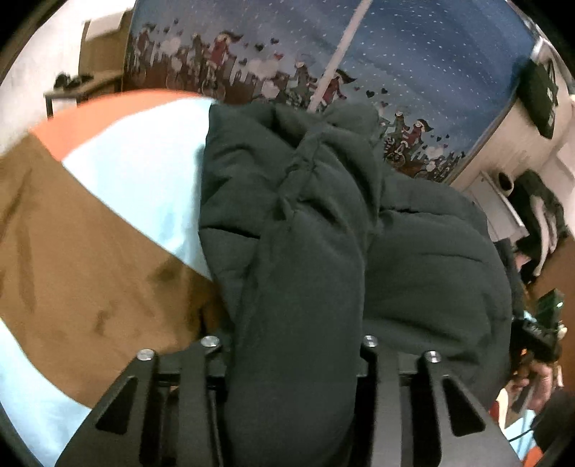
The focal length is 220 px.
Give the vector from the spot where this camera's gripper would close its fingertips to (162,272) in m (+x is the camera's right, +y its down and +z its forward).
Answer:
(-0.088, -0.014, 0.005)

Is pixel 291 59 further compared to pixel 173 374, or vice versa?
pixel 291 59

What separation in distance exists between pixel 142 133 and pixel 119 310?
0.522 ft

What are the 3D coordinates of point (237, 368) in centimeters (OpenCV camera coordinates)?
(-1.8, 4.5, 6.8)

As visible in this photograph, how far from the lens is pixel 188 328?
133 millimetres

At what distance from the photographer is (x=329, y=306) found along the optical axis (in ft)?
0.282

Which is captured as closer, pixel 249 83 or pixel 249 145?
pixel 249 145

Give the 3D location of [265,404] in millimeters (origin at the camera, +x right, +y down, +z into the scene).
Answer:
(-8, 52, 56)

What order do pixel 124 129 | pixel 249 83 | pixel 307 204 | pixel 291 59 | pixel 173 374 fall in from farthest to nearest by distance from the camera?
1. pixel 249 83
2. pixel 291 59
3. pixel 124 129
4. pixel 307 204
5. pixel 173 374

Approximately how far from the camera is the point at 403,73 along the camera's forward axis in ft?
1.586

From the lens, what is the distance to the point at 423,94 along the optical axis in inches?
20.87

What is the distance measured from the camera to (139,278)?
12.5 cm

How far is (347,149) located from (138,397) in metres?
0.169

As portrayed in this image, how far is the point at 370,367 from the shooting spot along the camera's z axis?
0.071m

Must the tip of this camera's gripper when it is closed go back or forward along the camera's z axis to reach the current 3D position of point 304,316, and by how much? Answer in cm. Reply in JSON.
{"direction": "back", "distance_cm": 4.9}

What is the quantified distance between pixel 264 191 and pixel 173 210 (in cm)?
7.3

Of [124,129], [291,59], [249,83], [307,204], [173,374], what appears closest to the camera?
[173,374]

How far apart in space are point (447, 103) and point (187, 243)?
3.041 feet

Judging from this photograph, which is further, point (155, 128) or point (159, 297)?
point (155, 128)

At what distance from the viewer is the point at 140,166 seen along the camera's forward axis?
0.145 meters

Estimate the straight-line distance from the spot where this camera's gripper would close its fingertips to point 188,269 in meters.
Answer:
0.075

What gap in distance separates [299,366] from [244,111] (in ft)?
0.638

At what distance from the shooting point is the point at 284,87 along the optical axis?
565 millimetres

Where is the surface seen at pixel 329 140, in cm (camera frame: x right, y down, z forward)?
(2.7, -6.9, 13.6)

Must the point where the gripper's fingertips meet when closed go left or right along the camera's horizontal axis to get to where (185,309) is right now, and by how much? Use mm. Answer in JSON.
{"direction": "left", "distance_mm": 72}

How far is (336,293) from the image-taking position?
0.091 m

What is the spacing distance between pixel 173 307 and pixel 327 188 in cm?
12.6
